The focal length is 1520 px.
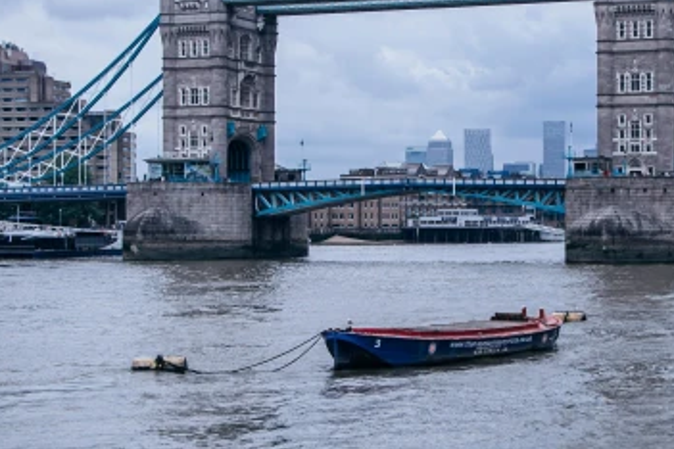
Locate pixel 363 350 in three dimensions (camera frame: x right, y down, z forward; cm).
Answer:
(63, 292, 3531)

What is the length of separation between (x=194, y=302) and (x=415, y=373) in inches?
958

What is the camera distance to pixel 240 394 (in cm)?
3146

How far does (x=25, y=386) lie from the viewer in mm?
33219

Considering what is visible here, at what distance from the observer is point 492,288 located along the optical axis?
67.0 metres

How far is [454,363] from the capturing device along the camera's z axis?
123ft

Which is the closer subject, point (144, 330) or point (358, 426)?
point (358, 426)

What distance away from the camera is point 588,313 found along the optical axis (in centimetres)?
5141

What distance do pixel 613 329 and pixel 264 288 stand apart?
81.5 feet

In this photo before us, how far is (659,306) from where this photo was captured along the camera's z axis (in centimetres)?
5416

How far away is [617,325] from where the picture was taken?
154ft

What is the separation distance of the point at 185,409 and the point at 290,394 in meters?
2.85

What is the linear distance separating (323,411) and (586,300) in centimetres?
3044

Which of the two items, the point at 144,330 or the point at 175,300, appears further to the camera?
the point at 175,300

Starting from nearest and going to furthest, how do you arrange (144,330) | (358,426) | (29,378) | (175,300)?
(358,426)
(29,378)
(144,330)
(175,300)

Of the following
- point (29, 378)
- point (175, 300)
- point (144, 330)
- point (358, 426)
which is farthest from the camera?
point (175, 300)

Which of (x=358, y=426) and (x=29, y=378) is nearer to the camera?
(x=358, y=426)

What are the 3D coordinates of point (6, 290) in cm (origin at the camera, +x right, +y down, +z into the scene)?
(-1488, 299, 6969)

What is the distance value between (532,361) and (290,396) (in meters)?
8.73

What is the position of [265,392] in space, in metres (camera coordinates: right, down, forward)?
(-1.46, 3.48, 31.68)

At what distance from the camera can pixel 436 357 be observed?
3683 cm

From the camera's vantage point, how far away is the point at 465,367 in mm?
36887

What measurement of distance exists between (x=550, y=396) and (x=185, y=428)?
8125 mm
